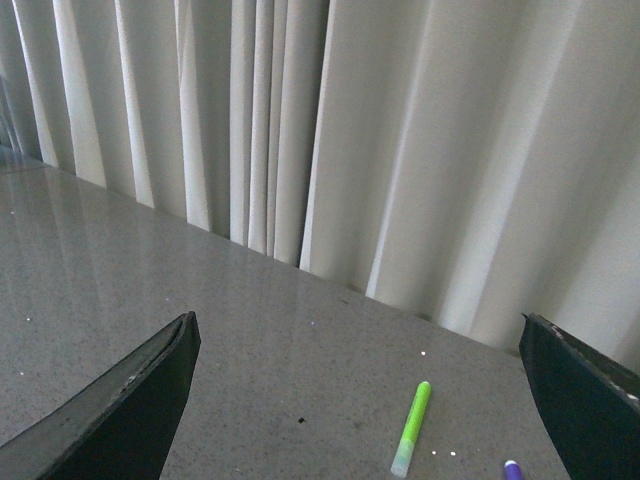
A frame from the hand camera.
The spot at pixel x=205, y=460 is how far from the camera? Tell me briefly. It's about 15.3 inches away.
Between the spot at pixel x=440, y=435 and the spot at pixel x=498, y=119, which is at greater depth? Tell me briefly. My answer is the spot at pixel x=498, y=119.
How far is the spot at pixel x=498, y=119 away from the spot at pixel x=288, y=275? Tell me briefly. About 16.7 inches.
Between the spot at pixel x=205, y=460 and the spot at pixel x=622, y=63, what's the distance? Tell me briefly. Approximately 23.5 inches.
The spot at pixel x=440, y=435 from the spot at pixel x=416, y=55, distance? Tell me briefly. Somewhere around 18.5 inches.
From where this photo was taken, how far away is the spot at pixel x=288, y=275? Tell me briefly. It's about 28.9 inches away.
